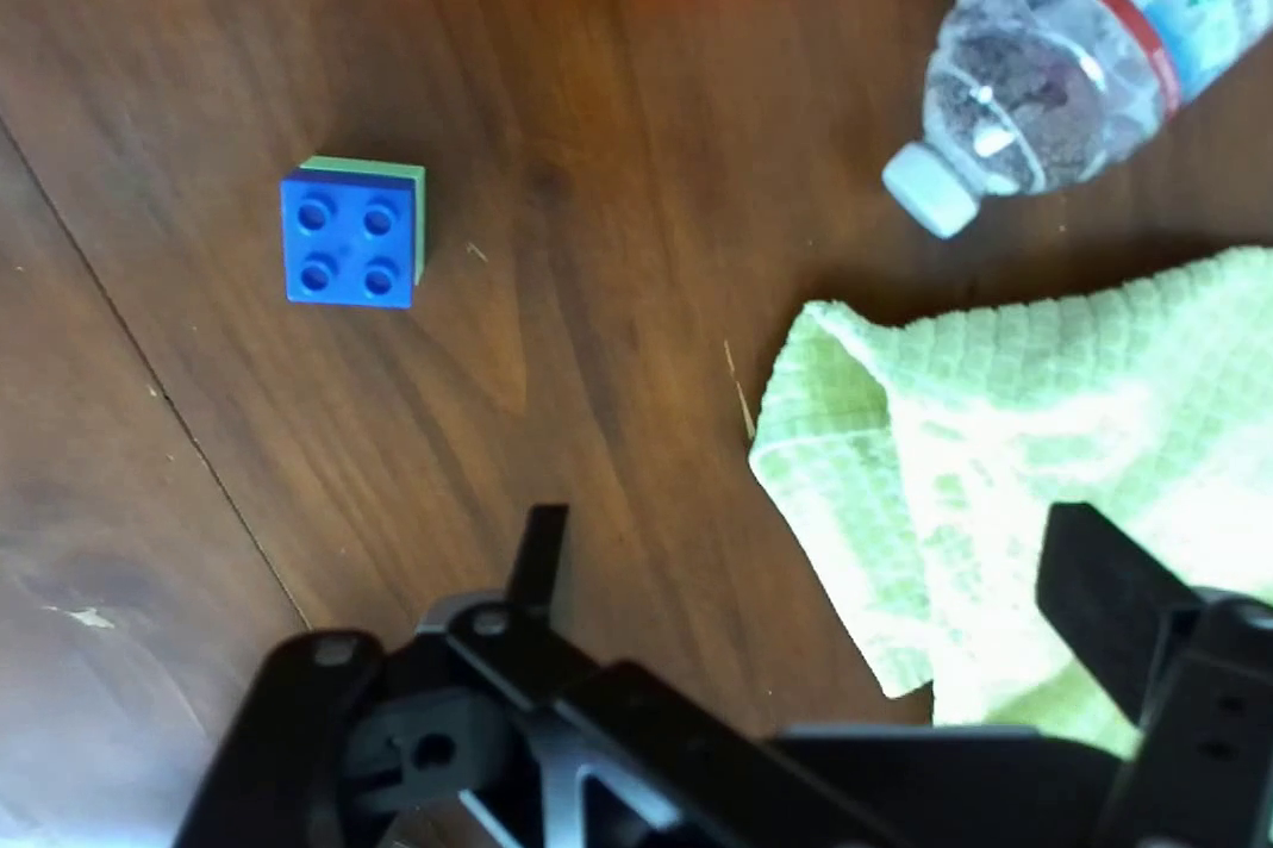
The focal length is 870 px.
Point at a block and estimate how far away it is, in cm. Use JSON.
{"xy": [355, 200], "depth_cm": 22.7}
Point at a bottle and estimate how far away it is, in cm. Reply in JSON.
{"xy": [1064, 75], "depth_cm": 21.6}
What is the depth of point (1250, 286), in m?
0.30
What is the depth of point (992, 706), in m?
0.36
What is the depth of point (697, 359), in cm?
30.3
